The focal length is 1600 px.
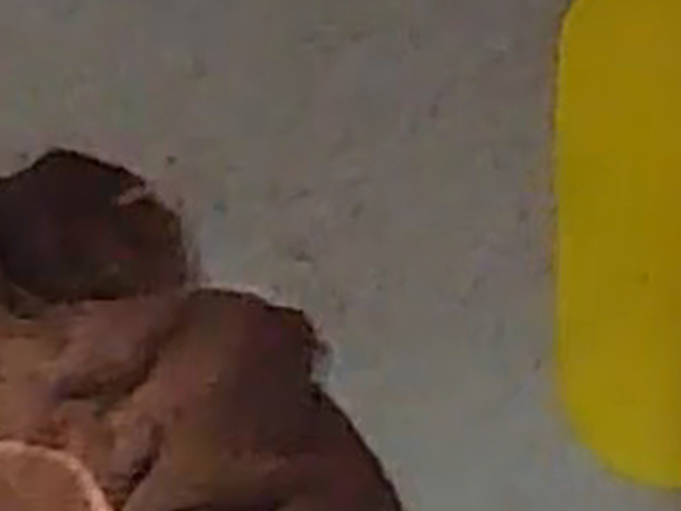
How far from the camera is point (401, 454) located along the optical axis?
1.214ft

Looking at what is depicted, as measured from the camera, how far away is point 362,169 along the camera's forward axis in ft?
1.30

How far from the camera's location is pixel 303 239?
1.279 feet

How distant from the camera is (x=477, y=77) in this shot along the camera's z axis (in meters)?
0.40

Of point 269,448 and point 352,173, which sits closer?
point 269,448

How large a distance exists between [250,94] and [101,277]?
0.07 meters

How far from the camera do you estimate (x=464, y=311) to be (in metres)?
0.38

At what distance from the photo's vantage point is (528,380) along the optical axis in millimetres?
378

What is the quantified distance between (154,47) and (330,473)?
121mm

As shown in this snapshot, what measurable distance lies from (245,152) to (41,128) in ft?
0.17

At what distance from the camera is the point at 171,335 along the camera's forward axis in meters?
0.35

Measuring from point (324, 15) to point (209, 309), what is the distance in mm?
90

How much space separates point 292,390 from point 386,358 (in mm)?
30

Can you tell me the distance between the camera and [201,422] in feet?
1.15

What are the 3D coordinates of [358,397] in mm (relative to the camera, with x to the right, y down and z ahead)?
(4, 33, 376)

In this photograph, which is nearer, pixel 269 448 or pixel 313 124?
pixel 269 448

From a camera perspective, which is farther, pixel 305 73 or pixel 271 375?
pixel 305 73

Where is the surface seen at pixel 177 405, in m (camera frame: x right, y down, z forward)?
(-0.036, 0.033, 0.349)

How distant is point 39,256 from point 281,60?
0.08 m

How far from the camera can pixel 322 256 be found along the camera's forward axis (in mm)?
389

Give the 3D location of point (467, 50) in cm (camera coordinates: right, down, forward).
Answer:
(3.2, -5.2, 40.4)
